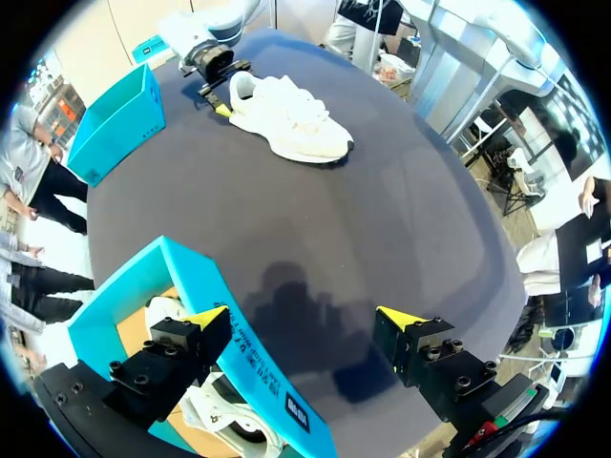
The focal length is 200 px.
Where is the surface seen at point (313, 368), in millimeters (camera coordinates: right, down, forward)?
(15, 213, 267)

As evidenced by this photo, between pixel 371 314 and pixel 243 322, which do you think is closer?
pixel 243 322

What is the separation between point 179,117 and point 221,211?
0.346m

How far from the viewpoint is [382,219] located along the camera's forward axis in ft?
1.131

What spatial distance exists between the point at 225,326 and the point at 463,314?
44.0cm

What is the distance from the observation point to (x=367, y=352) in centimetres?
27.8

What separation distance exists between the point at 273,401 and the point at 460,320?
1.245ft

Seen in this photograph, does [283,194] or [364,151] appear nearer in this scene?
[283,194]

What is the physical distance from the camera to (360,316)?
29.6 cm

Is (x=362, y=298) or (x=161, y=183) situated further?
(x=161, y=183)

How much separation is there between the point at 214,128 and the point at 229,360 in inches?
18.00

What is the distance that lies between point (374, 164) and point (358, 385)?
416mm

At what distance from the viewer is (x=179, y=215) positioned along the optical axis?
32.8 centimetres

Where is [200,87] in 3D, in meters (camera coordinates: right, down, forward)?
(-0.324, -0.462, 0.449)

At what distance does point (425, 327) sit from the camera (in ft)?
0.229

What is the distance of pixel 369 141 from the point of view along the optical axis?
1.303 feet

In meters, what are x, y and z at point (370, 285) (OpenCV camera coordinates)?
(0.110, 0.085, 0.311)

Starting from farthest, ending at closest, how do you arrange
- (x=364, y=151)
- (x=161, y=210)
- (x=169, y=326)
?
1. (x=364, y=151)
2. (x=161, y=210)
3. (x=169, y=326)

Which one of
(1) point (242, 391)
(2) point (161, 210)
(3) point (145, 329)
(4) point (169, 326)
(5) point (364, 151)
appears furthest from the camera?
(5) point (364, 151)

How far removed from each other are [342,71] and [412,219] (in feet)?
1.740

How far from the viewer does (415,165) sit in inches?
15.27

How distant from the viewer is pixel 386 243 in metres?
0.332

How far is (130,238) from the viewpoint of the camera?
0.308 metres
